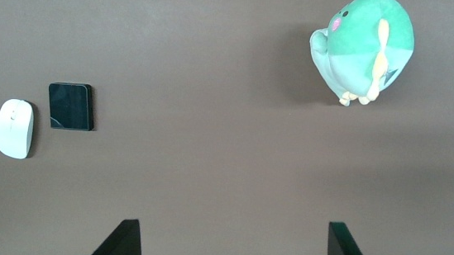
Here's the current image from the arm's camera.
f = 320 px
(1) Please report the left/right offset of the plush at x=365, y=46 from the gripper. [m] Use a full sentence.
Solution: For the fingers to line up with the plush at x=365, y=46, the hand should shift 0.137 m right.
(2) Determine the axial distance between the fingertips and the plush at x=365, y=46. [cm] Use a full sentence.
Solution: In the gripper's forward direction, the gap from the tips to the plush at x=365, y=46 measures 21.9 cm.
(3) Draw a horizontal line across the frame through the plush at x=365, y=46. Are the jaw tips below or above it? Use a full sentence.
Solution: The jaw tips appear below the plush at x=365, y=46 in the frame.
